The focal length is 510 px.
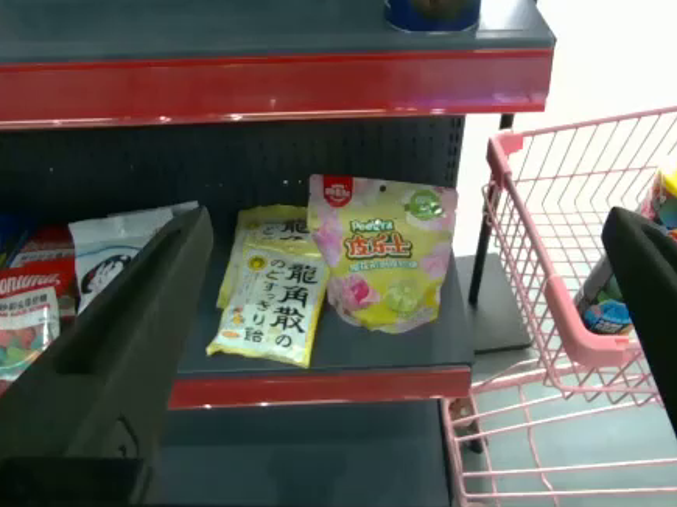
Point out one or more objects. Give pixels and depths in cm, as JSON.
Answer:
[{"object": "cart", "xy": [571, 328], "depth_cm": 40.9}]

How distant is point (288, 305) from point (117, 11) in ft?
1.303

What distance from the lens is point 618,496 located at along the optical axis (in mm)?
1005

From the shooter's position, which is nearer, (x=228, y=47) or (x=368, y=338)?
(x=228, y=47)

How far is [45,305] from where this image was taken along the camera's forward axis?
2.213 feet

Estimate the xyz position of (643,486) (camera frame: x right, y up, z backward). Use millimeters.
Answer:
(630, -482, -1023)

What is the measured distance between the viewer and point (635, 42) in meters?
2.358

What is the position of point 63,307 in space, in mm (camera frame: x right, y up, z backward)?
(-365, -71, -690)

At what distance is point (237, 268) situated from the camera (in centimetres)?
72.3

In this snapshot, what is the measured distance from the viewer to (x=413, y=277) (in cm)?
60.5

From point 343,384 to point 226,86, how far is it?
1.390 feet

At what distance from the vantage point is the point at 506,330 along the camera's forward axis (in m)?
1.215

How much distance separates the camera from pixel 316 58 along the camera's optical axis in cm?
32.2

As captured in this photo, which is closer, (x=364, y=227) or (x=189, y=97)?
(x=189, y=97)

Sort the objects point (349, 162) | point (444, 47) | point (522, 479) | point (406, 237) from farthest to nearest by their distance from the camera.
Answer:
point (522, 479) > point (349, 162) > point (406, 237) > point (444, 47)

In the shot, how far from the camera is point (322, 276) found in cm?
70.8

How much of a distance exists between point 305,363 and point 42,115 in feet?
1.318

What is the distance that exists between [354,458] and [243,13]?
0.820m
